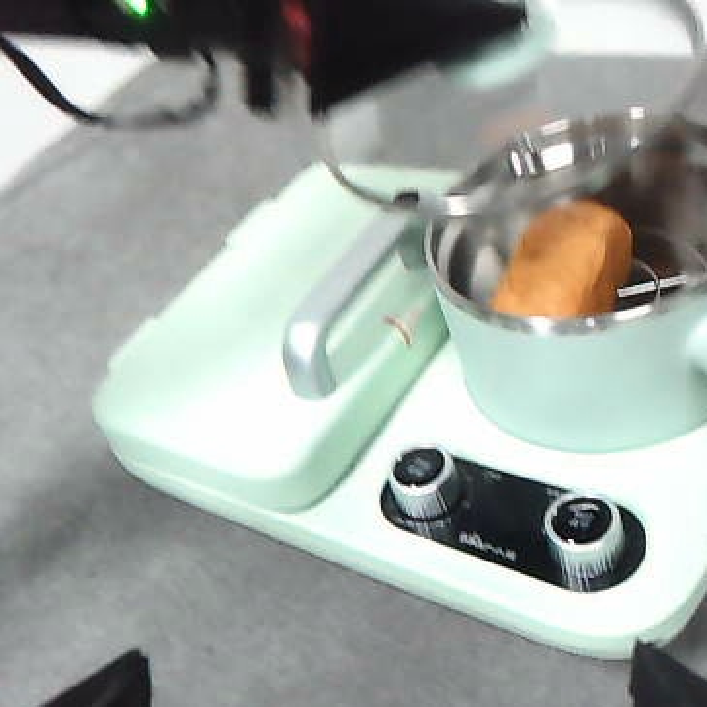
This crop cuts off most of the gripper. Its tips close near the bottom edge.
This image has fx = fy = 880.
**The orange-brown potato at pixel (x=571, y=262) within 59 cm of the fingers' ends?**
yes

